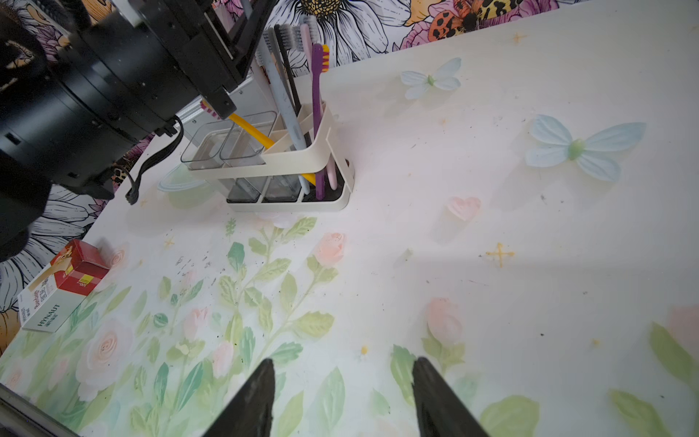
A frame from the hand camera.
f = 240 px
in-hand camera vertical offset from the gripper's centerline to the white toothbrush holder at [295, 159]: 2.6 cm up
the white toothbrush holder at [295, 159] along-axis distance ahead of gripper: 23.0 cm
the white toothbrush holder at [295, 159] left/right of gripper: left
